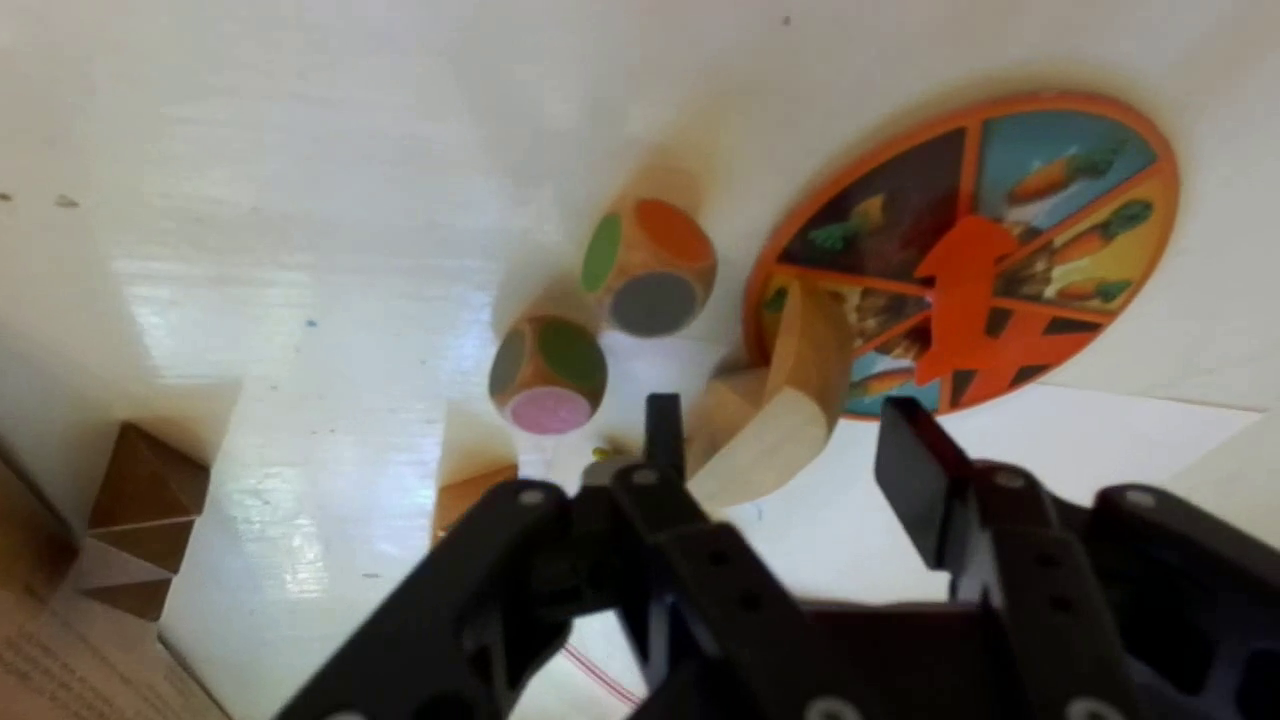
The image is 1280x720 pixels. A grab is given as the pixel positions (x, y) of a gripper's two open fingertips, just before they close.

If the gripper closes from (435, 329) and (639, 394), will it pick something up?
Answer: Yes

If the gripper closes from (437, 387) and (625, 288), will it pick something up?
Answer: No

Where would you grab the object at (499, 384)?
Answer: [[439, 361], [650, 354]]

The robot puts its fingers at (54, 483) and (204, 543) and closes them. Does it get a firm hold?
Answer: Yes

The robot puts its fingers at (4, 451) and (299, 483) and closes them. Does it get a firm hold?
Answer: Yes

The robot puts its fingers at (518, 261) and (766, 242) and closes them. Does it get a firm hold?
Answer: Yes

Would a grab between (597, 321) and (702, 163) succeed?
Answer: Yes

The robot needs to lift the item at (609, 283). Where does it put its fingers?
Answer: [[542, 216], [737, 280]]

